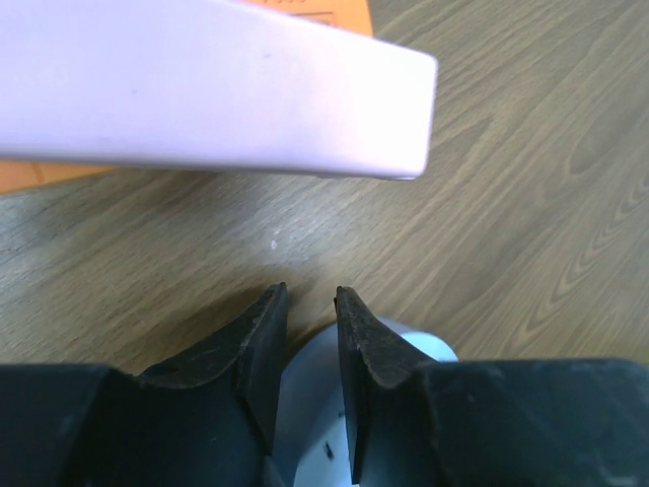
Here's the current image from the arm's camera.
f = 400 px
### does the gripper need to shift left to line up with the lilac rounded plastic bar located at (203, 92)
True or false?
True.

